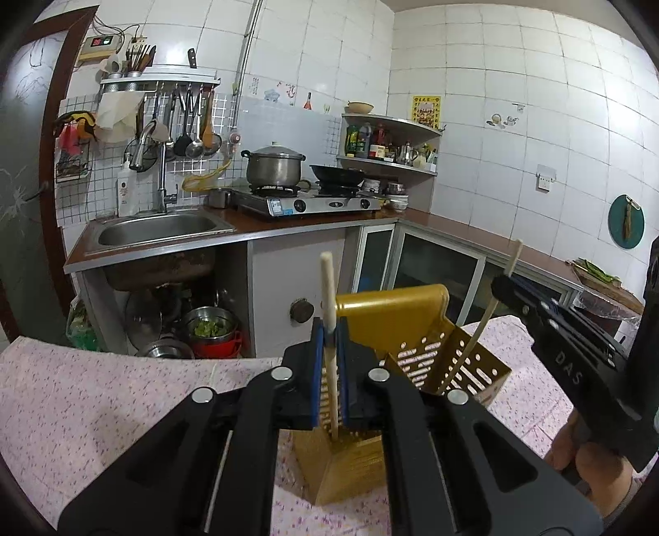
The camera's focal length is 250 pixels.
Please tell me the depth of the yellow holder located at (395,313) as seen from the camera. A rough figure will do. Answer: Roughly 17 centimeters.
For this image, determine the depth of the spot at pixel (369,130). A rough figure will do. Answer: Around 160 centimeters.
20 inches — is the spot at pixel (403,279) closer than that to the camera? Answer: No.
